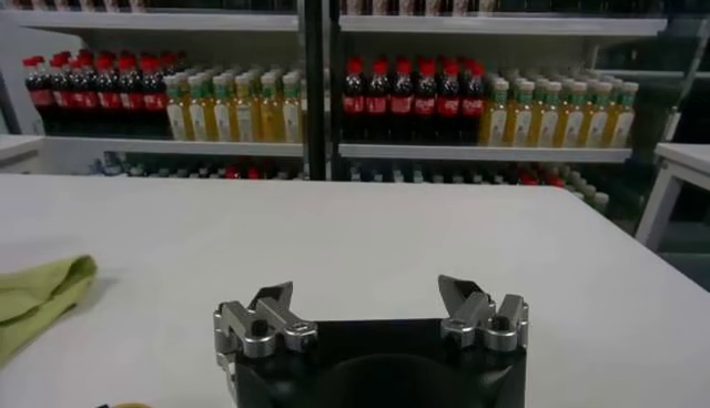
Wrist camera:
> Work out how far the spot at pixel <685, 72> is from the camera's viewpoint. A rough figure will do.
That's 95 centimeters.
> Give the depth of the green cloth located at <39, 293> relative to the camera. A rough figure will do.
It's about 36 centimeters away.
> what depth is the spot at pixel <216, 170> at
A rough figure will do.
134 centimeters or so.
> I want the one farther from the camera, the spot at pixel <691, 309> or the spot at pixel <251, 130>.
The spot at pixel <251, 130> is farther.
> the camera and the spot at pixel <105, 330> more than 50 centimeters apart? Reply YES or NO.
NO.
> Which lies at the greater depth: the spot at pixel <438, 221> or the spot at pixel <39, 277>?
The spot at pixel <438, 221>, by depth.
> How far would I have to move to get from the spot at pixel <39, 277> to the green cloth located at <39, 293> in a straight line? A rough figure will do.
I get 2 centimeters.
